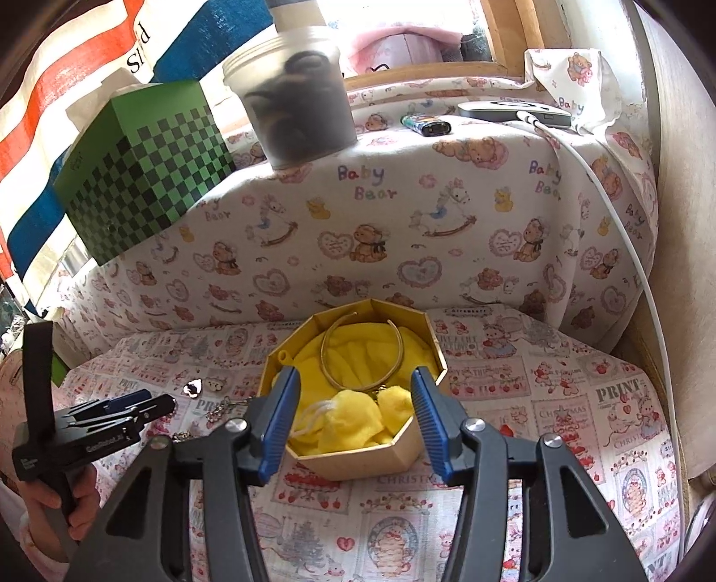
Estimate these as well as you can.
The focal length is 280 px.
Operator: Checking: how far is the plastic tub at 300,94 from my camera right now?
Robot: 147 mm
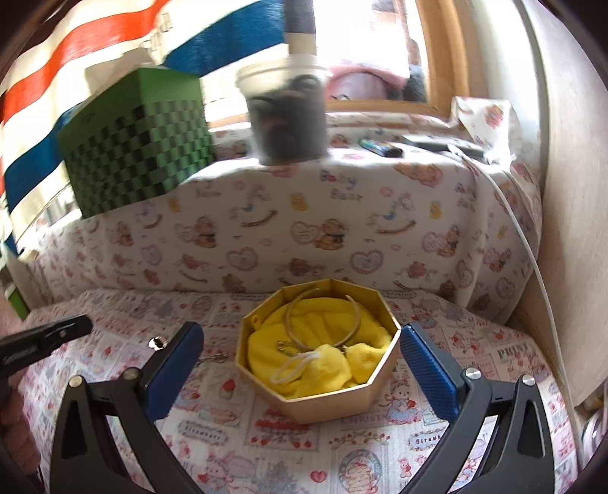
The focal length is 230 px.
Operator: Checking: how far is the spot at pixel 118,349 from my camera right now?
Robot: 194 mm
